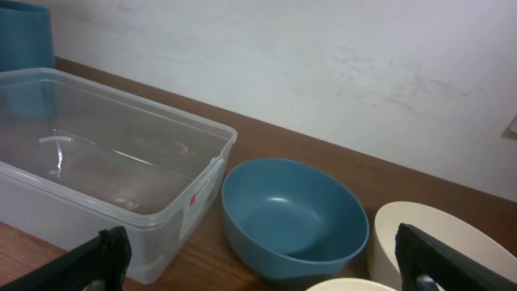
By how much, and which way, is the blue bowl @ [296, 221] off to the side of the gripper (cm)? -> right 5.4 cm
By how much, and which way, is the container @ [114, 161] off to the side of the gripper (cm)? -> left 21.4 cm
Along the line the hand is pointing, how far ahead of the fingertips does the blue bowl lie (cm)? -> about 21.1 cm
